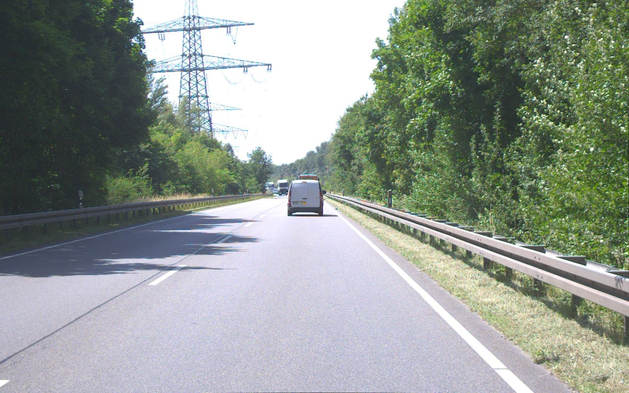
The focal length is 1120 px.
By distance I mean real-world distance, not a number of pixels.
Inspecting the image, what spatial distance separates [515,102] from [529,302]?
823 inches

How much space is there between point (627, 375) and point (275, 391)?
8.55 ft

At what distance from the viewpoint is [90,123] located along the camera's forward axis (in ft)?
149

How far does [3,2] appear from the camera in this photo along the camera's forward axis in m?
25.9

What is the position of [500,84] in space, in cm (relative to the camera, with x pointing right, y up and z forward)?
(562, 320, 3364)

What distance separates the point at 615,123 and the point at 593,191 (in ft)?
5.93

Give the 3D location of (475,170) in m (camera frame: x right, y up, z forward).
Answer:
(5.78, 0.77, 39.70)

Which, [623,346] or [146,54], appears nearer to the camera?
[623,346]

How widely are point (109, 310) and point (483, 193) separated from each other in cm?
2575

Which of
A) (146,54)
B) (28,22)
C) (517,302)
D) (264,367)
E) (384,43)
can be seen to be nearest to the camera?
(264,367)

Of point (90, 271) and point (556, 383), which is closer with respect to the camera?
point (556, 383)

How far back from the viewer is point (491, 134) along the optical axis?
39465 mm

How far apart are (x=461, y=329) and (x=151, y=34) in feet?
128

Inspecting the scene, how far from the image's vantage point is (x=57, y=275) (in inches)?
716

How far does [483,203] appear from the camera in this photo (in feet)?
124

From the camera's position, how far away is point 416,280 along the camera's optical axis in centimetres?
1744

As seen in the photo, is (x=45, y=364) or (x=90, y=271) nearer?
(x=45, y=364)

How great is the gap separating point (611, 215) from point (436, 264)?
4.06m

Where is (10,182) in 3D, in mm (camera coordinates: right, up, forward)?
(-10954, 343, 40722)

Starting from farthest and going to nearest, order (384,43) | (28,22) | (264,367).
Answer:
1. (384,43)
2. (28,22)
3. (264,367)

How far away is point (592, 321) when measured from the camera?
11.4 m

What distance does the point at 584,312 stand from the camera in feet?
38.4

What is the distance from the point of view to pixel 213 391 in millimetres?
8163
